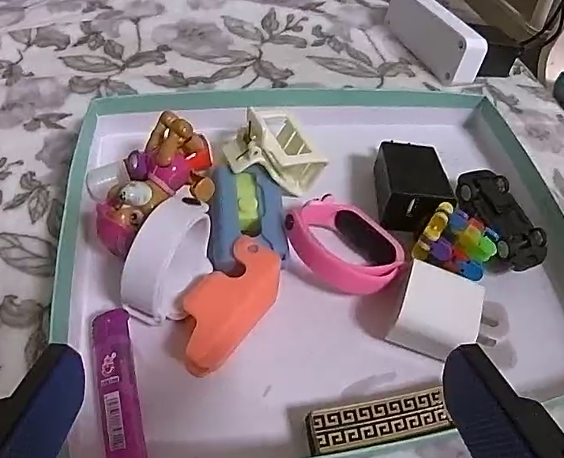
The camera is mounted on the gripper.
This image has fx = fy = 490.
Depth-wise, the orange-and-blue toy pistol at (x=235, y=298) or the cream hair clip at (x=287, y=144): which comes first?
orange-and-blue toy pistol
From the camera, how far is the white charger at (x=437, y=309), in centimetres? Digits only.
22.7
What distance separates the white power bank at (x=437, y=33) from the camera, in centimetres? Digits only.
39.6
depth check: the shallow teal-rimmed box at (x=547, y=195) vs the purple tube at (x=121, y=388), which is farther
shallow teal-rimmed box
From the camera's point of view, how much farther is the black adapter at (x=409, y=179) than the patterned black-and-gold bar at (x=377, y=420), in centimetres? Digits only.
7.6
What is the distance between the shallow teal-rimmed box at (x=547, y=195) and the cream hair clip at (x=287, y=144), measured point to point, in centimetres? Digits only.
17.8
